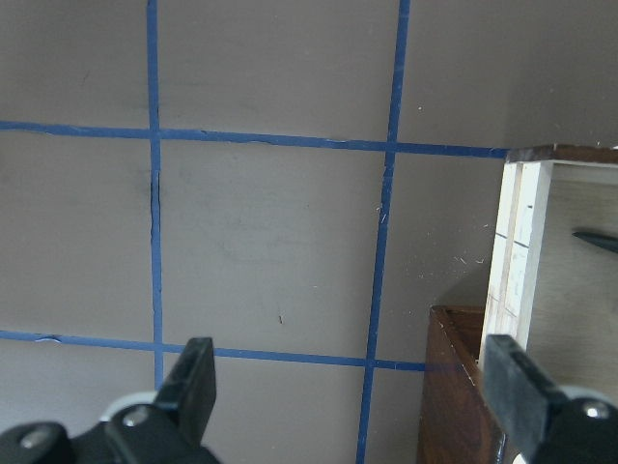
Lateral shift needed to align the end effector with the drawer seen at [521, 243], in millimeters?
right by 123 millimeters
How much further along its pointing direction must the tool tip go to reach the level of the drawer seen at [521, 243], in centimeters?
15 centimeters
